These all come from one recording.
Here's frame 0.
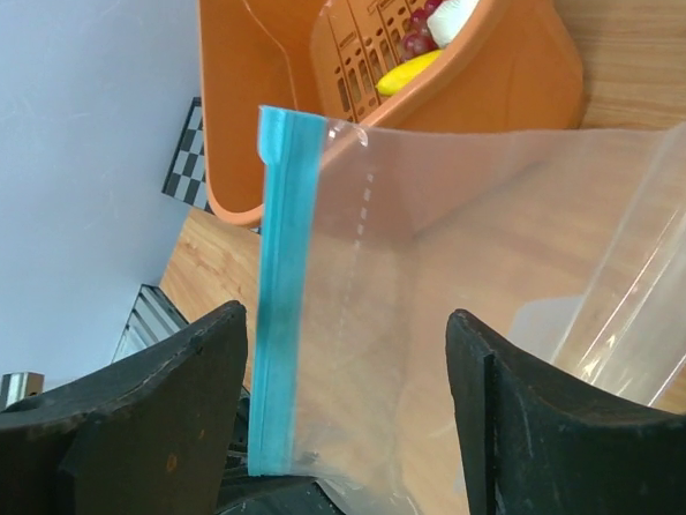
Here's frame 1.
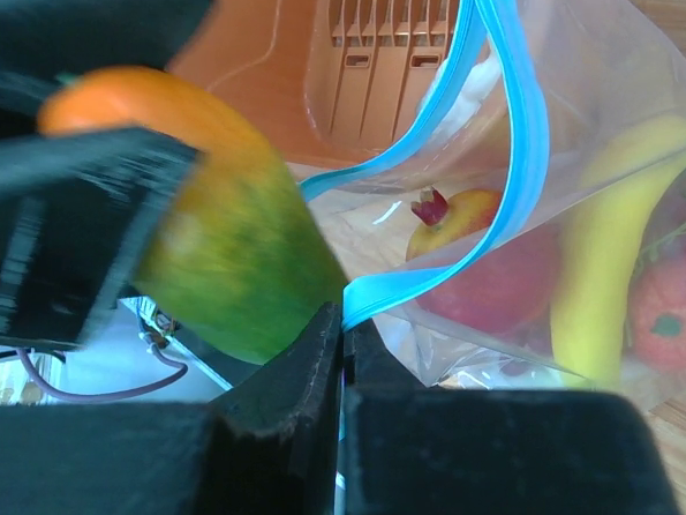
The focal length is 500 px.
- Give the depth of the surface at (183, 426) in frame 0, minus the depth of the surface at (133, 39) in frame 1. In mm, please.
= -36
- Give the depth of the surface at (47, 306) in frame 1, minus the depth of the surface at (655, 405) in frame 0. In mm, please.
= -146
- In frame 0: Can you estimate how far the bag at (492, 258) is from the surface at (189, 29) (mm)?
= 608
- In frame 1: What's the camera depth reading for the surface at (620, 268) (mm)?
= 215
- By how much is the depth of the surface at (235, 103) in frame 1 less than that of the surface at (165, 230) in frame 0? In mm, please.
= 446
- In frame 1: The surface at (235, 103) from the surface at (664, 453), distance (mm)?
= 376
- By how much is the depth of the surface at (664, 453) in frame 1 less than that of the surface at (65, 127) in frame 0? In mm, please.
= 414
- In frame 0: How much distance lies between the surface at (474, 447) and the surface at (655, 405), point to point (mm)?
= 244
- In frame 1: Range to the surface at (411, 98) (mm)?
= 383
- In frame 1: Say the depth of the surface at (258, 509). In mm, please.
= 54
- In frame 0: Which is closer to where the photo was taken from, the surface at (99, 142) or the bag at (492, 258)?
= bag at (492, 258)
